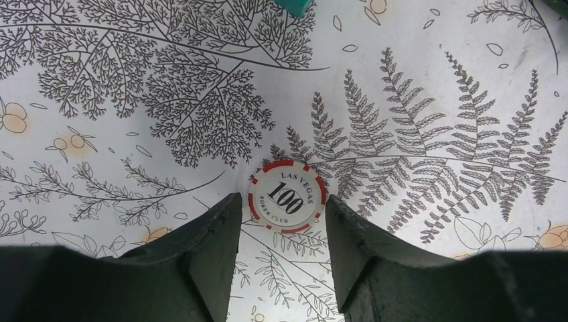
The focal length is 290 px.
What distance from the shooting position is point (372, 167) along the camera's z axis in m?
0.148

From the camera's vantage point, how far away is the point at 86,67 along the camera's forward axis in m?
0.134

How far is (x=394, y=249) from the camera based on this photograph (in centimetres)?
7.9

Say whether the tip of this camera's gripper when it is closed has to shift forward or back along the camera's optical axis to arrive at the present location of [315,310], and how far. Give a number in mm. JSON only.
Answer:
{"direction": "forward", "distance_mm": 23}

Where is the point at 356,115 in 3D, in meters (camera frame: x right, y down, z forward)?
(0.035, -0.024, 0.141)

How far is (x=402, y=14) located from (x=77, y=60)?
15.1cm

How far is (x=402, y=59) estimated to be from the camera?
133 millimetres

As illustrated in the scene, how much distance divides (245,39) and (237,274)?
0.125 metres

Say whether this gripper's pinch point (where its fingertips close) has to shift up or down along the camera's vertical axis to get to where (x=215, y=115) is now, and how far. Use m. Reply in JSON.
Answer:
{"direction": "up", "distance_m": 0.042}

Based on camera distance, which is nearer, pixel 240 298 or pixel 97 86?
pixel 97 86

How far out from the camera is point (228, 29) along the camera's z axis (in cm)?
13.0

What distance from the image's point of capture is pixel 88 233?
0.158 meters

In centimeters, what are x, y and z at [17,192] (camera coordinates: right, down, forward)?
(-14.2, 1.5, 15.1)

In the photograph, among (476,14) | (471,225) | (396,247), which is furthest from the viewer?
(471,225)

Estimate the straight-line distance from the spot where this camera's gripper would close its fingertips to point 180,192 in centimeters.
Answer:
5.3

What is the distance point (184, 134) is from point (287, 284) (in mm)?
102

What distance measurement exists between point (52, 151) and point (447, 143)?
0.200 meters

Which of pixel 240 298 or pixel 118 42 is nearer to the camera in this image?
pixel 118 42

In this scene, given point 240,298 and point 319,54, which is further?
point 240,298

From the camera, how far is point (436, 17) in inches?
5.06

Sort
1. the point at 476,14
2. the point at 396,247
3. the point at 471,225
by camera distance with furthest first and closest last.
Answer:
the point at 471,225 → the point at 476,14 → the point at 396,247

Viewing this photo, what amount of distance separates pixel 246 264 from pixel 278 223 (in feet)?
0.105

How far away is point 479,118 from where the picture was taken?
141mm

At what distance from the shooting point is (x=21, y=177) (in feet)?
0.487

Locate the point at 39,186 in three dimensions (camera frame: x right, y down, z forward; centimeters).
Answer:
(-12.9, 1.2, 15.0)

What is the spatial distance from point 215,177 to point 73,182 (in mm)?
75

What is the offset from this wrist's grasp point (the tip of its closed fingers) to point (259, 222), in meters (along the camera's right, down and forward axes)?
(-0.012, 0.013, 0.006)
